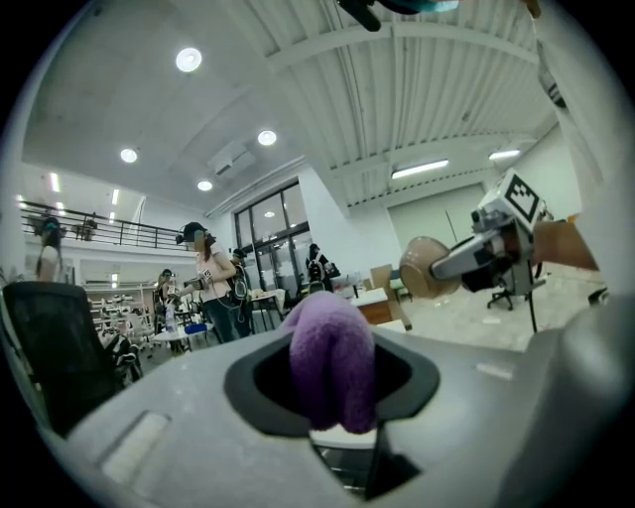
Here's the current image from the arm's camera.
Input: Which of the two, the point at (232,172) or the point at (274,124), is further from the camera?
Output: The point at (232,172)
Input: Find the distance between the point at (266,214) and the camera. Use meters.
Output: About 5.50 meters
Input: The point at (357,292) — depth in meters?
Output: About 2.07 meters
